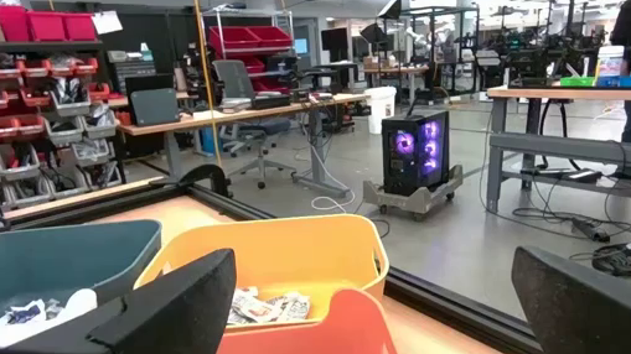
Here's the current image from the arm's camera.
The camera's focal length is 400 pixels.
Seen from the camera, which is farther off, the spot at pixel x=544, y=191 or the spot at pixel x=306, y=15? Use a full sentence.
Between the spot at pixel x=544, y=191 and the spot at pixel x=306, y=15, the more distant from the lens is the spot at pixel x=306, y=15.

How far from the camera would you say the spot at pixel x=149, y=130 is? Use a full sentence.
The spot at pixel x=149, y=130 sits 2.0 meters from the camera.

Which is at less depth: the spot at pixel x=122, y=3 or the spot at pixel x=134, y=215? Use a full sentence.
Of the spot at pixel x=122, y=3 and the spot at pixel x=134, y=215, the camera is closer to the spot at pixel x=134, y=215.

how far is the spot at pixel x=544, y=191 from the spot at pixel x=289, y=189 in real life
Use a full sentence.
The segment joining the spot at pixel x=289, y=189 and the spot at pixel x=544, y=191 has a length of 1.7 meters.

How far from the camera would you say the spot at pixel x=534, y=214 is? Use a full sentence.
The scene depth at the spot at pixel x=534, y=214 is 2.2 meters.

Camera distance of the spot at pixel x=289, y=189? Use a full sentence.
Relative to the camera, the spot at pixel x=289, y=189 sits at a depth of 3.0 meters.

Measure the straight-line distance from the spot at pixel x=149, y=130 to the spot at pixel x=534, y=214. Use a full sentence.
The direct distance between the spot at pixel x=149, y=130 and the spot at pixel x=534, y=214 works out to 2.1 meters.

